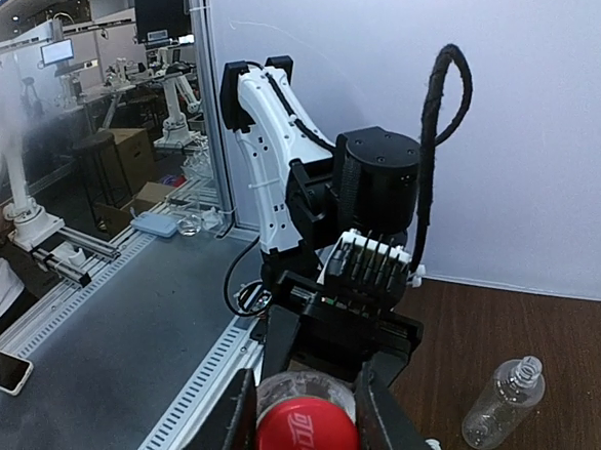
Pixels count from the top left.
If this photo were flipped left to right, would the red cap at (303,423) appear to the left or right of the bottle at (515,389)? right
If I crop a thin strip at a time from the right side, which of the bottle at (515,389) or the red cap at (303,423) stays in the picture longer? the red cap
